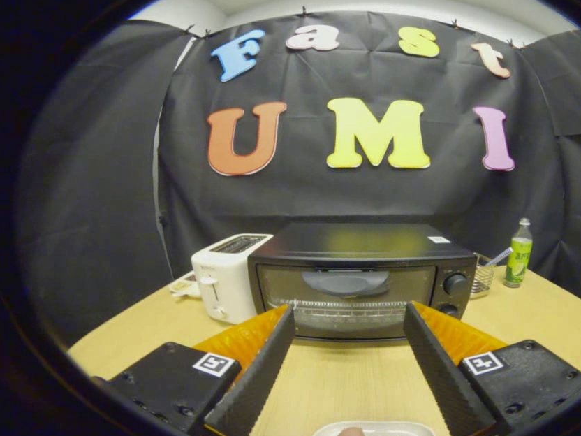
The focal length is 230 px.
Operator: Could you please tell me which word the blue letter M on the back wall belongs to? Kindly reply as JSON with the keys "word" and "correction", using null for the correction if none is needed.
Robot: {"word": "UMI", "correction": "The letter M is yellow, not blue."}
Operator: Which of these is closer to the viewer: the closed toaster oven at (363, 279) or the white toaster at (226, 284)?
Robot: the closed toaster oven
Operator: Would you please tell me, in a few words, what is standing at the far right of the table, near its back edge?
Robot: A green bottle
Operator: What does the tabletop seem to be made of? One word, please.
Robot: Wood
